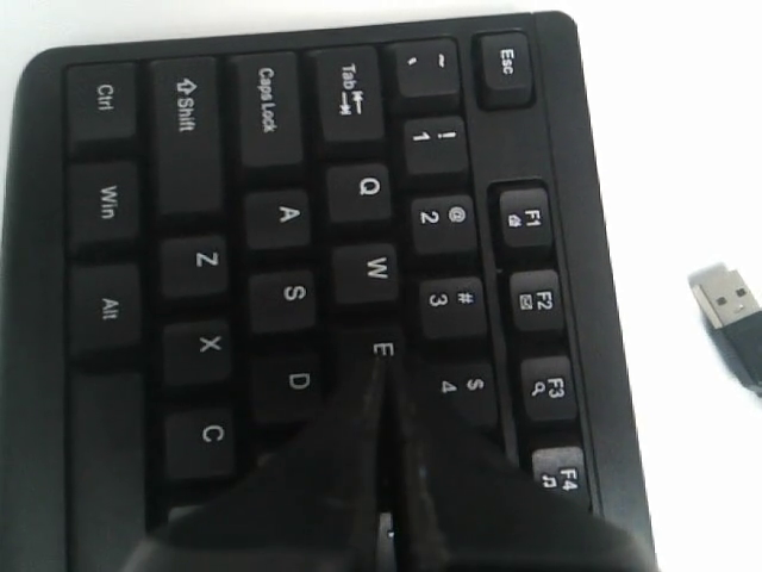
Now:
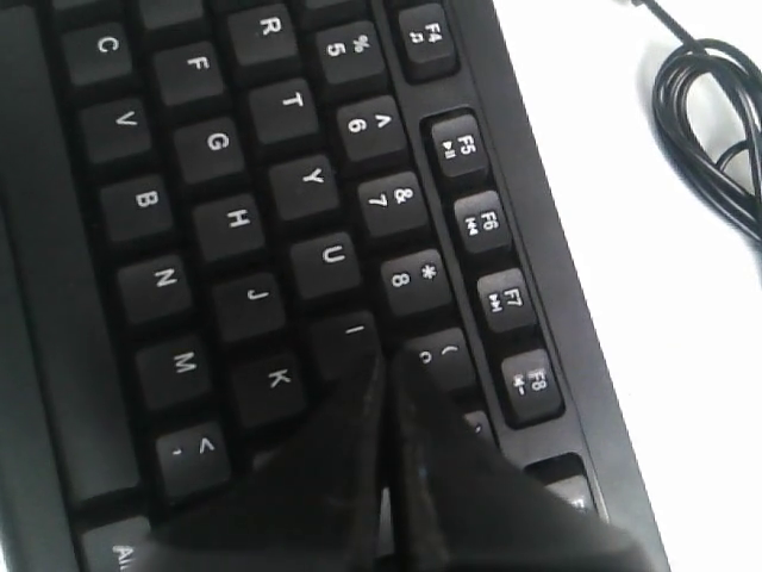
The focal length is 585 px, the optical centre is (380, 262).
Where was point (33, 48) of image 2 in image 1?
[134, 423]
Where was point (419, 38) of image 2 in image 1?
[552, 482]
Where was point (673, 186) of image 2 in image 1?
out of view
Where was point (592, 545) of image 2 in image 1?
on the gripper
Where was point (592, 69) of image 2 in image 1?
[726, 481]
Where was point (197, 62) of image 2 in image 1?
hidden
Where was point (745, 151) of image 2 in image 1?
out of view
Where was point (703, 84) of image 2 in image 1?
out of view
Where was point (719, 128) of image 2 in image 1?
out of view
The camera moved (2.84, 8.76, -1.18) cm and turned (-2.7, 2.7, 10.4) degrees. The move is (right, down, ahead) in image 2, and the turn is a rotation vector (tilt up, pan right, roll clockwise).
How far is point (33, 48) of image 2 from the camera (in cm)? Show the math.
Match in image 1: (134, 423)
Lens distortion: small
With the camera's turn undone = (134, 423) rotated by (2.7, -2.7, -10.4) degrees = (136, 441)
Parallax in y = 441 - 48 = 393 px
Pixels from centre = 441 - 262 = 179 px
Depth = (focal length * move down - pixels from centre * move ahead) / parallax = (585 * 8.76 - 179 * (-1.18)) / 393 = (5124.6 - (-211.22)) / 393 = 5335.82 / 393 = 13.6 cm
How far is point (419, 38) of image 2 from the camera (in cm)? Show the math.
Match in image 1: (552, 482)
Lens distortion: small
With the camera's turn undone = (552, 482) rotated by (2.7, -2.7, -10.4) degrees = (553, 417)
Parallax in y = 417 - 38 = 379 px
Pixels from centre = 417 - 262 = 155 px
Depth = (focal length * move down - pixels from centre * move ahead) / parallax = (585 * 8.76 - 155 * (-1.18)) / 379 = (5124.6 - (-182.9)) / 379 = 5307.5 / 379 = 14.0 cm
